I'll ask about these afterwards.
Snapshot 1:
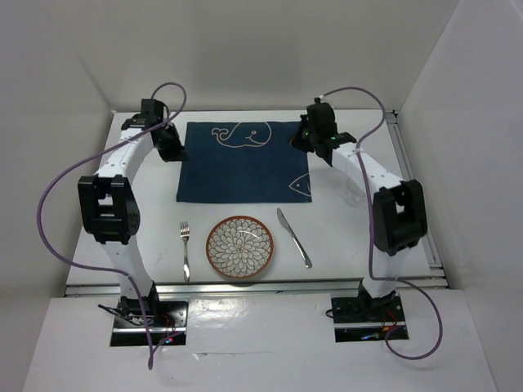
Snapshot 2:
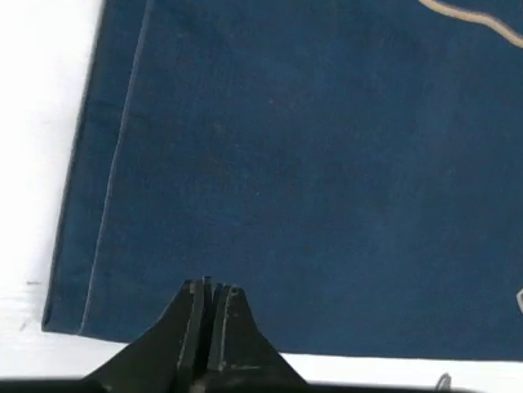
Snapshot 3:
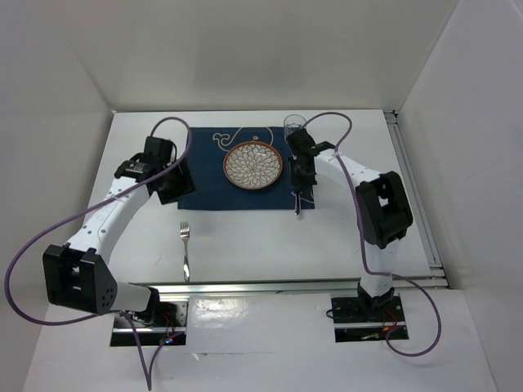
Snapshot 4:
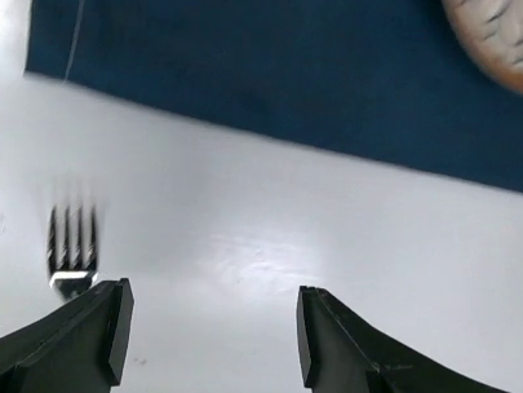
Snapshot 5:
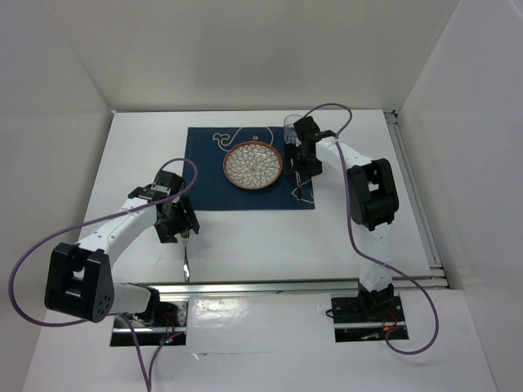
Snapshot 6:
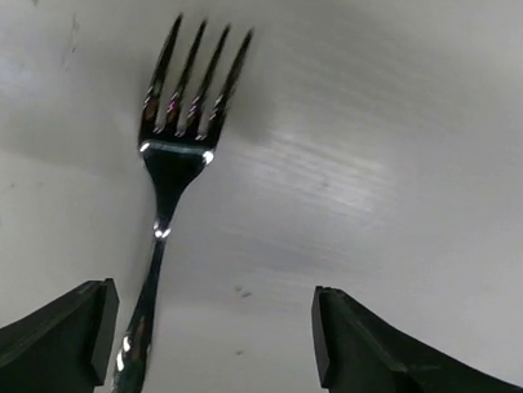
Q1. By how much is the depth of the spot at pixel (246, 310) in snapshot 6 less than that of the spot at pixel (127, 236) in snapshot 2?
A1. 57 mm

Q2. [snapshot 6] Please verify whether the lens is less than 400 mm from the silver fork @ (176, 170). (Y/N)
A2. Y

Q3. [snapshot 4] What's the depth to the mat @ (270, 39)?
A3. 267 mm

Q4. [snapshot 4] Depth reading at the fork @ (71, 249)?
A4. 267 mm

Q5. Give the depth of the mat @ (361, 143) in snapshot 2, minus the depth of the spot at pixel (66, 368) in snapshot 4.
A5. 229 mm

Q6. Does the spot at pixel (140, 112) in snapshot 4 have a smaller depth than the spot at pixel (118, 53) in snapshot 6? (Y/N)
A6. N

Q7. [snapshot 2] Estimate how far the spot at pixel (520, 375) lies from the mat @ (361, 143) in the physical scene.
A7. 323 mm

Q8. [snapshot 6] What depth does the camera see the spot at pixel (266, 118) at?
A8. 170 mm

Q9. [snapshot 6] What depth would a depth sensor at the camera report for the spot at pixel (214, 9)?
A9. 148 mm

